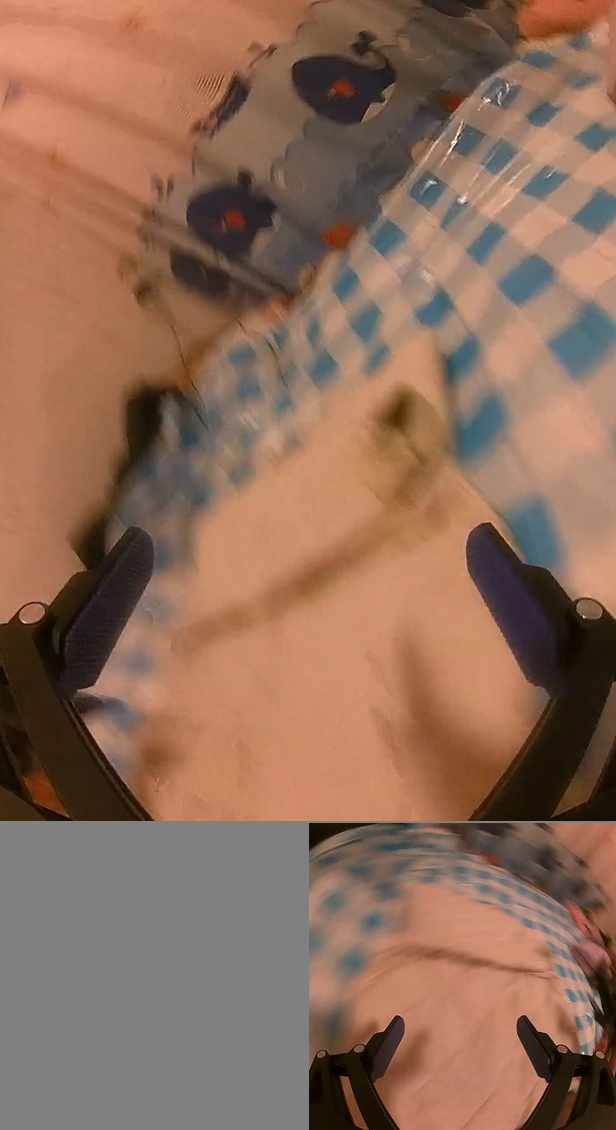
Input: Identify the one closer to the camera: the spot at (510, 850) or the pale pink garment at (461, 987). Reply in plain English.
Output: From the camera's viewpoint, the closer of the spot at (510, 850) and the pale pink garment at (461, 987) is the pale pink garment at (461, 987).
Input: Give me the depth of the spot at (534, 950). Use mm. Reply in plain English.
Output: From where the picture was taken, the spot at (534, 950) is about 450 mm away.
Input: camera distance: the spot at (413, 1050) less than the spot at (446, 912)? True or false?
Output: true
